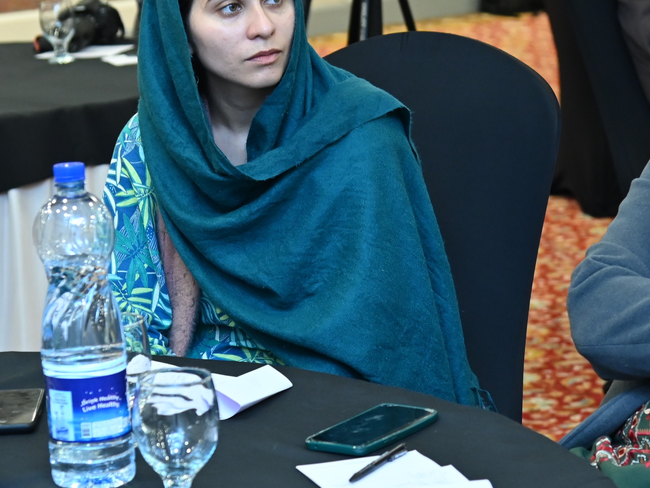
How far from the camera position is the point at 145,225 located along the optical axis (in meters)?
2.40

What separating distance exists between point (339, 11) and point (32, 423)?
705 cm

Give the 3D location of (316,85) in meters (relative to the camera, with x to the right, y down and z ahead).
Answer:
(-0.01, -0.23, 2.42)

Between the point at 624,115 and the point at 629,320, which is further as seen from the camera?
the point at 624,115

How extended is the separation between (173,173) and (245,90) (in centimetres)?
19

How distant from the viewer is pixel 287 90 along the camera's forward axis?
2.37 m

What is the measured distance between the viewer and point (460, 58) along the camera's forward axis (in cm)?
263

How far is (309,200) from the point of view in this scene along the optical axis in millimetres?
2349

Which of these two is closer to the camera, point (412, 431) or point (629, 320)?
point (412, 431)

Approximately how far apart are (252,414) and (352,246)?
1.76 feet

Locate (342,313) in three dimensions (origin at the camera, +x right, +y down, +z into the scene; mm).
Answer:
(23, 93, 2278)

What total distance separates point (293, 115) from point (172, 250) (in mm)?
258

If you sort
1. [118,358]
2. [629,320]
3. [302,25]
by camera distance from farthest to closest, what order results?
1. [302,25]
2. [629,320]
3. [118,358]

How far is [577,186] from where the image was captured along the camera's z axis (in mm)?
5566

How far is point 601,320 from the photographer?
7.11ft

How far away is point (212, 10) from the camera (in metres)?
2.37

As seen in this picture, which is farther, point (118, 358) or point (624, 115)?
point (624, 115)

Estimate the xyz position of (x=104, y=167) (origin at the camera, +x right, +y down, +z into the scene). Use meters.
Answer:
(-0.49, -0.17, 3.73)

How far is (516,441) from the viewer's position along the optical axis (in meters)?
1.71

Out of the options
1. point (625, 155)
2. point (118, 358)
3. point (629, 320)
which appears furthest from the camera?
point (625, 155)

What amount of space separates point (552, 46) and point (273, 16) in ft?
16.6

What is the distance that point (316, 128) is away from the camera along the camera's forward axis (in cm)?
234

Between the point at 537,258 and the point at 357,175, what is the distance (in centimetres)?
107
